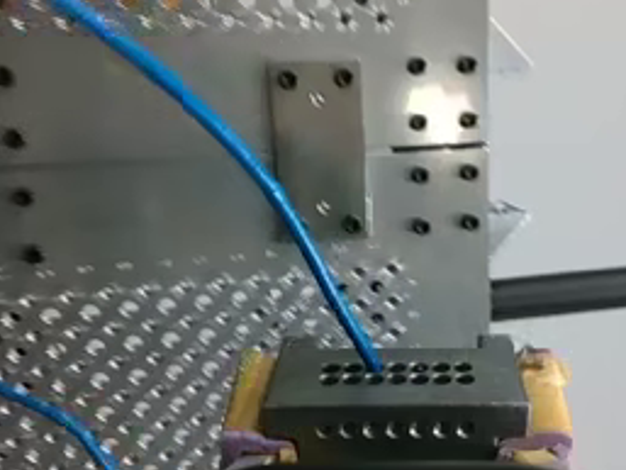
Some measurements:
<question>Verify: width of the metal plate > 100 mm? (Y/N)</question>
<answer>N</answer>
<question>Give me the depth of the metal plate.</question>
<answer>It's roughly 402 mm from the lens.</answer>
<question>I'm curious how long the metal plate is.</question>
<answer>around 97 mm</answer>
